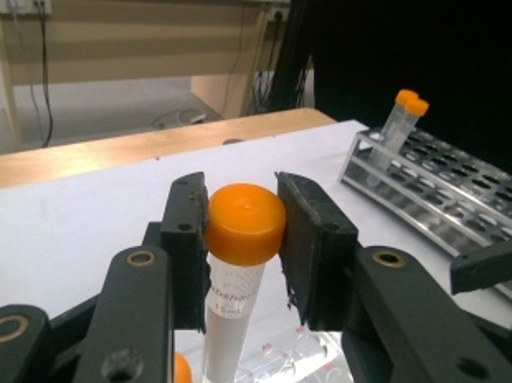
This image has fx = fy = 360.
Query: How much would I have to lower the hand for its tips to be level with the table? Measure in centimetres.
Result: about 18.1cm
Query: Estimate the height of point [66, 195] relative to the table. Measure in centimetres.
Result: about 0.0cm
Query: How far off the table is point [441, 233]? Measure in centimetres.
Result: about 2.1cm
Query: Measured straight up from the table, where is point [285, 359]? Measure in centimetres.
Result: about 6.9cm
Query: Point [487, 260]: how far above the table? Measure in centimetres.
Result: about 12.3cm
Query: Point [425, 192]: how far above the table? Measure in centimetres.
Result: about 4.6cm
